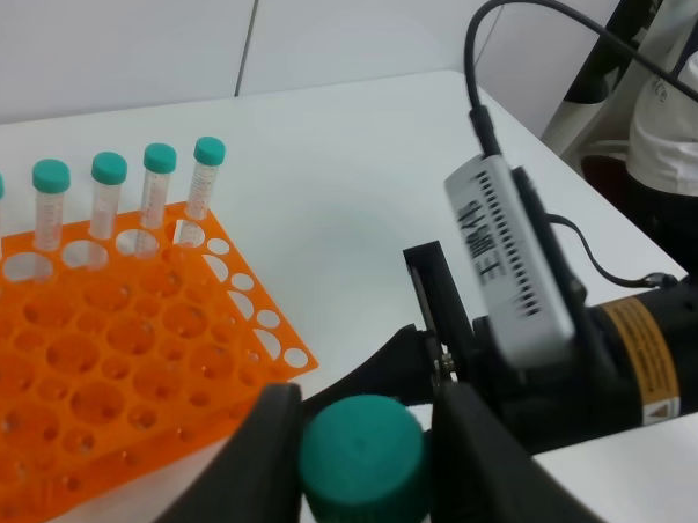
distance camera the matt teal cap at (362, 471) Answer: Approx. 10.5 centimetres.
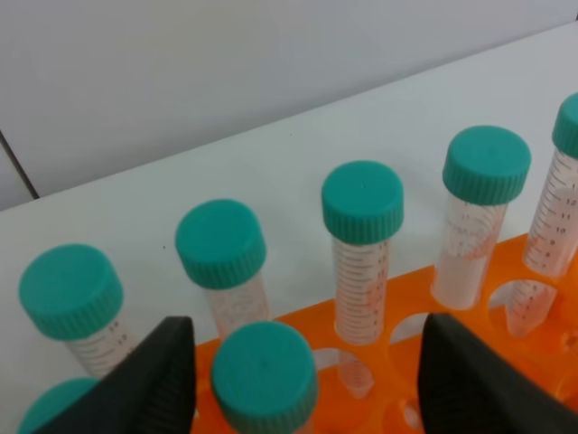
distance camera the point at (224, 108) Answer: Approx. 36.2 centimetres.
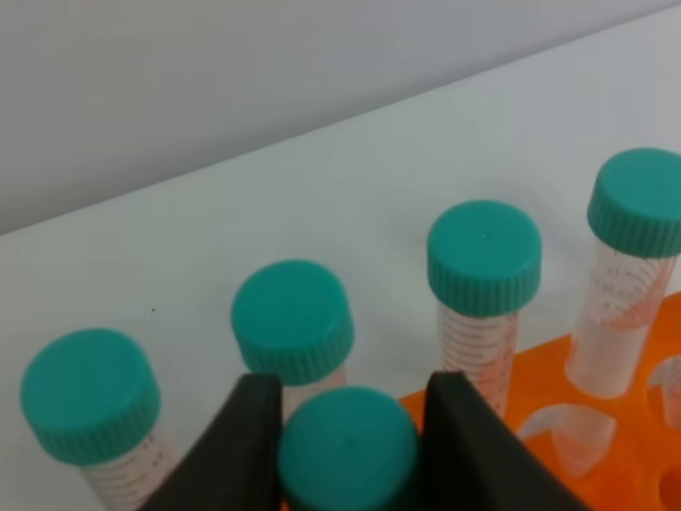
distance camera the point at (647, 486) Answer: Approx. 16.8 centimetres.
